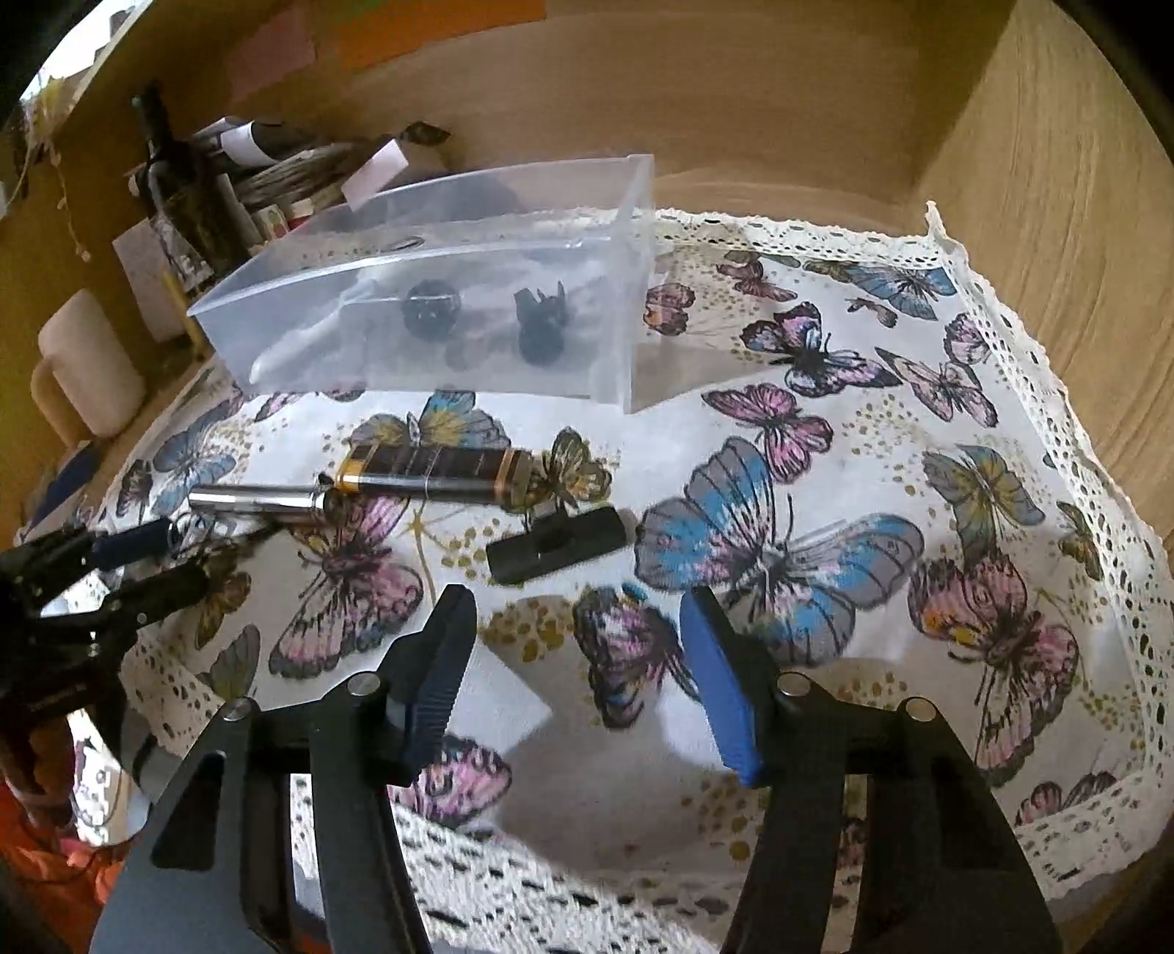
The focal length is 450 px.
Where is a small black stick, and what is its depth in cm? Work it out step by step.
Location: (562, 545)
Opposite edges: (487, 558), (618, 514)
Size in the image = √((618 - 487)² + (558 - 514)²) = 138 px
Actual size ≈ 4.5 cm
Depth = focal length × actual size / size in the image = 450 × 4.5 / 138 = 14.7 cm
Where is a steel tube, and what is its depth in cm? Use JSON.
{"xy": [257, 501], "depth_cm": 16.1}
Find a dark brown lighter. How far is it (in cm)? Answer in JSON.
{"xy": [434, 466], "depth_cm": 16.1}
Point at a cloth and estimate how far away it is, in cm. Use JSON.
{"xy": [954, 514], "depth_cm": 11.7}
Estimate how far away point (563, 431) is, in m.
0.178
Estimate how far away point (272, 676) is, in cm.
12.1
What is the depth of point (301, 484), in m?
0.179
